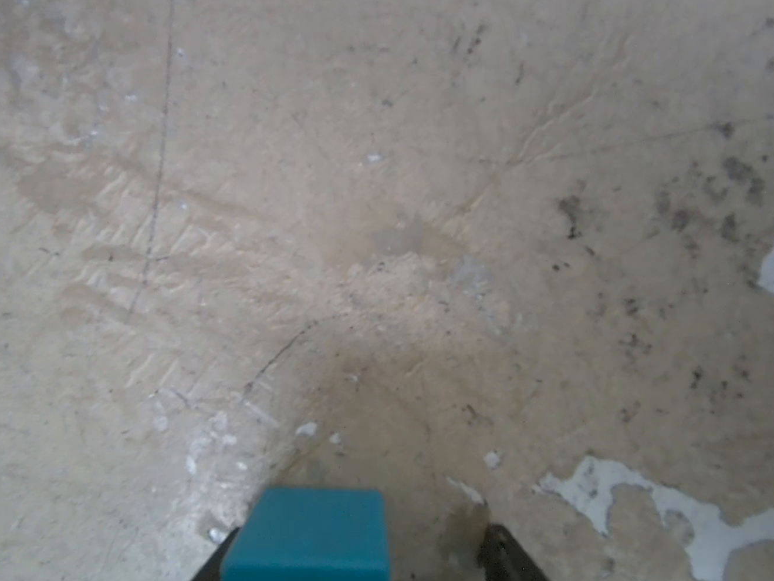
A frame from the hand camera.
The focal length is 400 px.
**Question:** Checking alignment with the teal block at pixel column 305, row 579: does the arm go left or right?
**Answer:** Left

